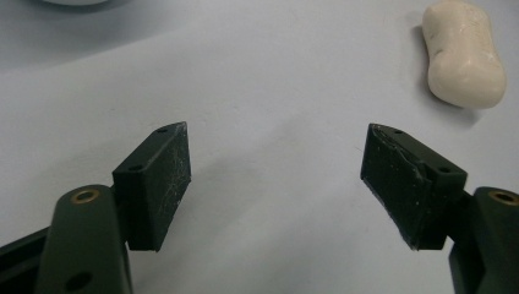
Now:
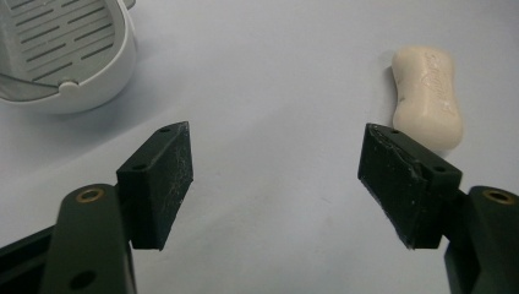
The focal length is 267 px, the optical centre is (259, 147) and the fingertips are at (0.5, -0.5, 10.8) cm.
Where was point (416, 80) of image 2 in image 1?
[456, 31]
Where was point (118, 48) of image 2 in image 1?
out of view
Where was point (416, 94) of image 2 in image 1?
[457, 45]
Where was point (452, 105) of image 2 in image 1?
[495, 58]
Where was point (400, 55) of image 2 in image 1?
[434, 9]
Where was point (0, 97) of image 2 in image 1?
out of view
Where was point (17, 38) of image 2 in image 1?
out of view
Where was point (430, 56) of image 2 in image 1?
[468, 10]
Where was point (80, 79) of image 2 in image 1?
out of view
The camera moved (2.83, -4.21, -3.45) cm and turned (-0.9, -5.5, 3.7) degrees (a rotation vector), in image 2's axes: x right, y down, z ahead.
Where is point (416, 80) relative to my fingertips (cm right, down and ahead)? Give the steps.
Same point in image 1: (456, 31)
Lens distortion: small
Corrected for the turn = (456, 31) rotated by (0.9, 5.5, -3.7) degrees = (491, 2)
Parallax in y = 2 - 80 = -78 px
Pixels from centre = 2 - 147 = -145 px
Depth = (focal length * move down - pixels from centre * move ahead) / parallax = (267 * (-4.21) - (-145) * (-3.45)) / (-78) = (-1124.07 - 500.25) / (-78) = -1624.32 / (-78) = 20.8 cm
Right of the camera ≈ 12.4 cm
Down from the camera ≈ -5.3 cm
Offset = (right, down, depth) - fingertips = (12.4, -5.3, 20.8) - (0.5, -0.5, 10.8) = (11.9, -4.8, 10.0) cm
Between the fingers? no
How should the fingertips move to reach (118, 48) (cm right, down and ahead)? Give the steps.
Same point in image 1: out of view, so can't triangulate
Depth ≈ 15.8 cm
Right of the camera ≈ -8.5 cm
Down from the camera ≈ -5.9 cm
Offset = (right, down, depth) - fingertips = (-8.5, -5.9, 15.8) - (0.5, -0.5, 10.8) = (-9.0, -5.4, 5.0) cm
Between the fingers? no
